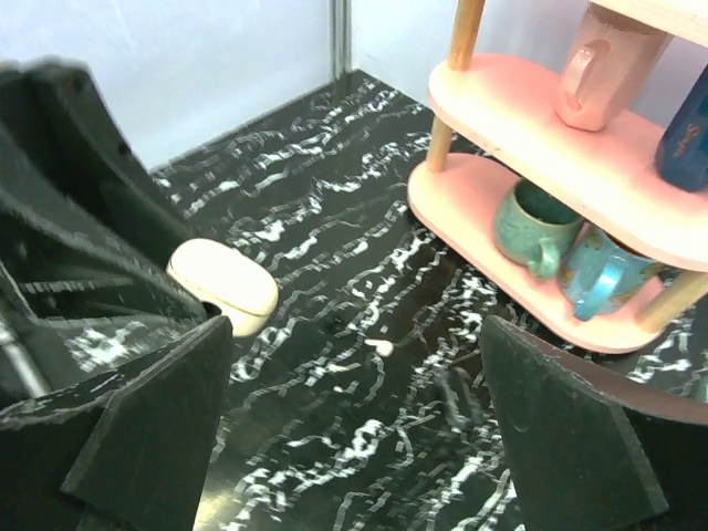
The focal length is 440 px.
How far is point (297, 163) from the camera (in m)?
0.72
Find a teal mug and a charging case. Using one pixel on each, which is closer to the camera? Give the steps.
Teal mug: at (537, 229), depth ≈ 50.6 cm
Charging case: at (225, 279), depth ≈ 19.5 cm
Compare the depths: 19.5 < 50.6
Closer to the camera: charging case
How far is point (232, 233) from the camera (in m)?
0.62
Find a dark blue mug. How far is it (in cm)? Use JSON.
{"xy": [682, 152], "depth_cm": 40.0}
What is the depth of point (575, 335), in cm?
51.4
